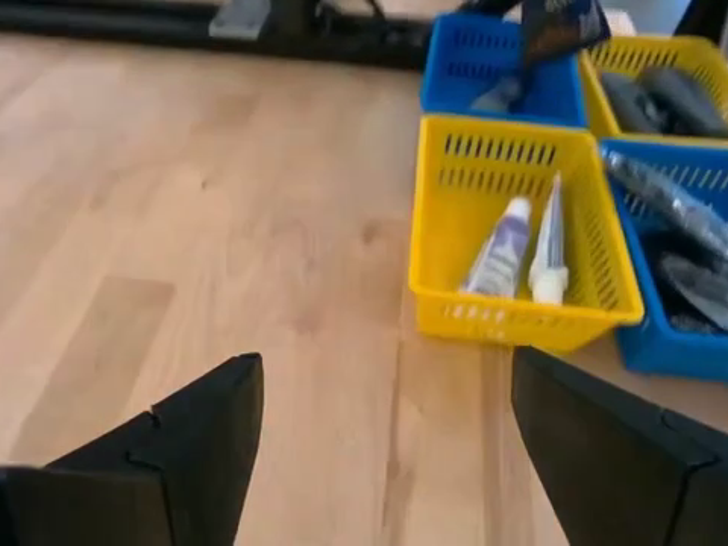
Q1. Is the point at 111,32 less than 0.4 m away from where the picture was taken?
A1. No.

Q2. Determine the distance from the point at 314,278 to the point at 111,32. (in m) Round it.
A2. 0.37 m.

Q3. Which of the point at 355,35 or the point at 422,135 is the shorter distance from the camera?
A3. The point at 422,135.

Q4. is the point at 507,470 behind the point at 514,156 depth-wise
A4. No.

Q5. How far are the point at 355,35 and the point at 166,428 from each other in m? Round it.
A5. 0.49 m.

